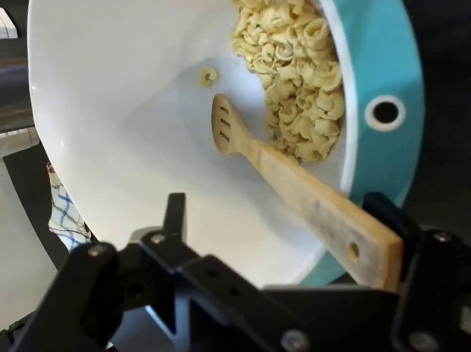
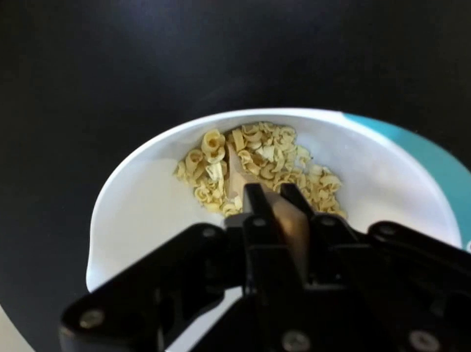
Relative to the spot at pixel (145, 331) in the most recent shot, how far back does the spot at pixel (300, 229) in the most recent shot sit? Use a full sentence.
Taking the spot at pixel (145, 331) in the most recent shot as the reference, the spot at pixel (300, 229) in the most recent shot is farther away by 49 millimetres.
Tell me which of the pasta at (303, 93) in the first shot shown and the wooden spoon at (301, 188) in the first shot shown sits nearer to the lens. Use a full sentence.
Of the pasta at (303, 93) in the first shot shown and the wooden spoon at (301, 188) in the first shot shown, the one in front from the camera's view is the wooden spoon.
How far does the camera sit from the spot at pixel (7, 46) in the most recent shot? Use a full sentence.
Relative to the camera, the spot at pixel (7, 46) in the most recent shot sits at a depth of 402 millimetres.
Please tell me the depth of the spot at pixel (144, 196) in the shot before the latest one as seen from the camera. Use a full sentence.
The photo places the spot at pixel (144, 196) in the shot before the latest one at a depth of 366 millimetres.
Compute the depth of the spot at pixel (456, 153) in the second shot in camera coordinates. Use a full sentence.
The spot at pixel (456, 153) in the second shot is at a depth of 391 millimetres.
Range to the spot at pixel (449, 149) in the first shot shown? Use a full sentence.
The depth of the spot at pixel (449, 149) in the first shot shown is 286 millimetres.
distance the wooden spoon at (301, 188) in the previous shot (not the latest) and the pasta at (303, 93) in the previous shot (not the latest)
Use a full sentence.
A string stretched from the wooden spoon at (301, 188) in the previous shot (not the latest) to the pasta at (303, 93) in the previous shot (not the latest) would measure 126 millimetres.
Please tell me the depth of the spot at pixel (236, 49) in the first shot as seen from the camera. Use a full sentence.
The camera is separated from the spot at pixel (236, 49) in the first shot by 354 millimetres.
